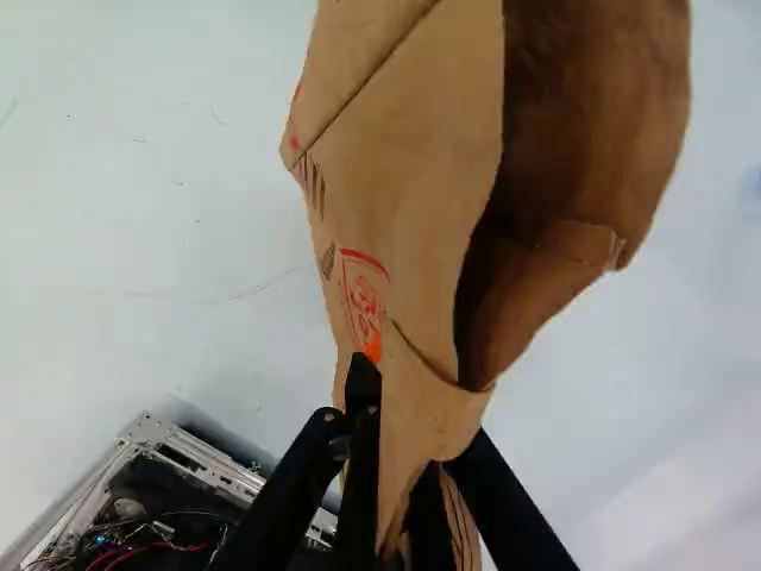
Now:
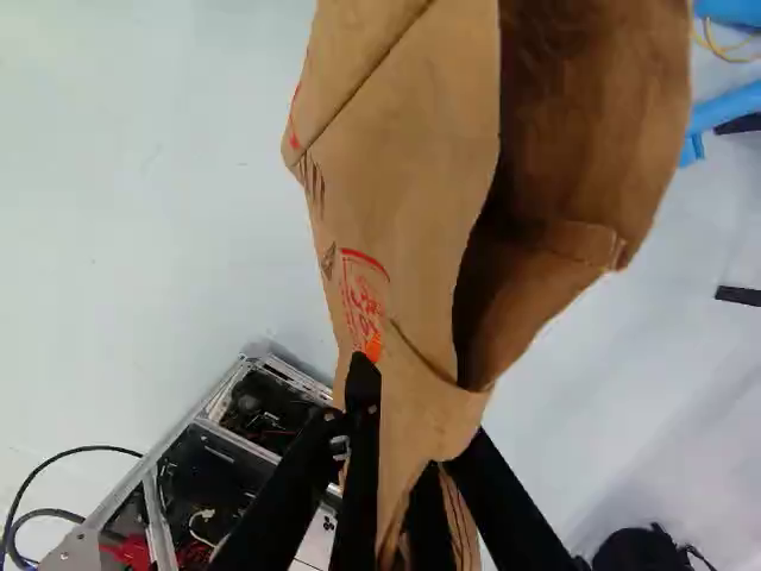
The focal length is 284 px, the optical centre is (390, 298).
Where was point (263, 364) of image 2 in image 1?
[159, 446]
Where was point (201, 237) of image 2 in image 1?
[75, 246]
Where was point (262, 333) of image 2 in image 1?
[169, 391]
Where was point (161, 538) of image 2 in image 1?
out of view
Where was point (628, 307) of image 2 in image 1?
[677, 399]
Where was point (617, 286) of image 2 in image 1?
[671, 372]
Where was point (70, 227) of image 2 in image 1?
out of view
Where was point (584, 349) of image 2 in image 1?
[611, 443]
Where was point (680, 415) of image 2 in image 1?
[700, 516]
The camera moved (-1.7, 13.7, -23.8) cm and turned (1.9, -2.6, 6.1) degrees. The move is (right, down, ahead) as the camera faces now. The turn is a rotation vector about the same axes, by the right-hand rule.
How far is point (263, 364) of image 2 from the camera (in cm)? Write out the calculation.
Same point in image 1: (159, 446)
Lens distortion: small
Without the rotation = (159, 446) rotated by (-1.9, 2.6, -6.1) degrees = (193, 476)
Parallax in y = 476 − 364 = 112 px
Pixels from centre = 476 − 298 = 178 px
Depth = (focal length × move down − pixels from centre × move ahead) / parallax = (284 × 13.7 − 178 × (-23.8)) / 112 = (3890.8 − (-4236.4)) / 112 = 8127.2 / 112 = 72.6 cm
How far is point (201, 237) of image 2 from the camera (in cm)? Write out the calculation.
Same point in image 1: (75, 246)
Lens distortion: too large to triangulate
Depth ≈ 70.2 cm
